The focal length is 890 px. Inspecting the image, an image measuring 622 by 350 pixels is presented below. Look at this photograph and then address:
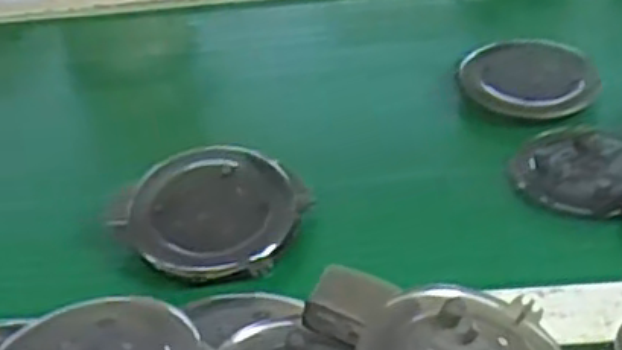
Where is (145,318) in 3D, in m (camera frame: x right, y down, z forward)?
(-0.069, 0.059, 0.368)

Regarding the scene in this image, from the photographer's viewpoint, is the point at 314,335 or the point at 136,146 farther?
the point at 136,146

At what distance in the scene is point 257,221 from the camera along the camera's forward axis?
0.478 m

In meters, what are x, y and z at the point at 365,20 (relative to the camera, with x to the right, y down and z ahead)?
(0.055, -0.154, 0.900)

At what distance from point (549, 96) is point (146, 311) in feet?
1.055

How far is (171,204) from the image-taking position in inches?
19.21

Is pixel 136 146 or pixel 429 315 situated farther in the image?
pixel 136 146

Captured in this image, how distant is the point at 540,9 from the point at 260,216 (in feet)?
1.842

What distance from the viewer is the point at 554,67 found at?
0.598 m

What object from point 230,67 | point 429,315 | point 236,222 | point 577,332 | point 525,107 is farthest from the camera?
point 230,67

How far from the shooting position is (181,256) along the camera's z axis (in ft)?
1.540

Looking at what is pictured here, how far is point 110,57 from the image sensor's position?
2.962ft

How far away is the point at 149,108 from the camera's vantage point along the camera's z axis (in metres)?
0.913

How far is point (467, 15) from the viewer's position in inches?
34.61

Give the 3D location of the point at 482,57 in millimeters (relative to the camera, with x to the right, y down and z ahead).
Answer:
(118, -81, 619)

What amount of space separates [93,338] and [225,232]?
0.126 metres

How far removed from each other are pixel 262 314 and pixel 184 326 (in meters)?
0.052

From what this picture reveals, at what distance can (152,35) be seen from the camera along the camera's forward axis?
894mm

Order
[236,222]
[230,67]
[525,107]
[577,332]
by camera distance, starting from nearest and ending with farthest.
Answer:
[577,332], [236,222], [525,107], [230,67]

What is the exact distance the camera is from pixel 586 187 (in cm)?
50.3

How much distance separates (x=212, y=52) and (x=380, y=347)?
609 mm

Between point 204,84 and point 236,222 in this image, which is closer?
point 236,222

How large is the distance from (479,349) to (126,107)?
2.077 ft
